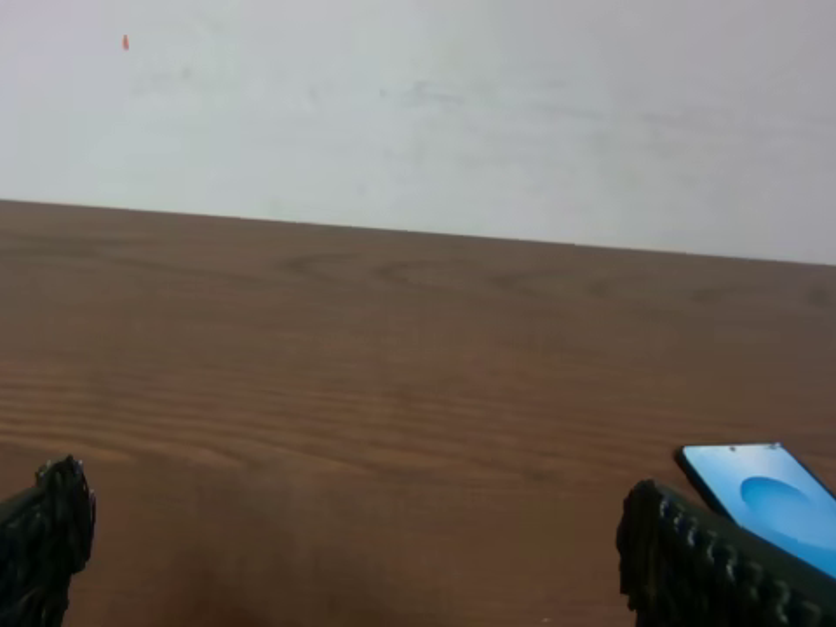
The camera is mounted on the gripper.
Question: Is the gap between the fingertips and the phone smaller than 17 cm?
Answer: No.

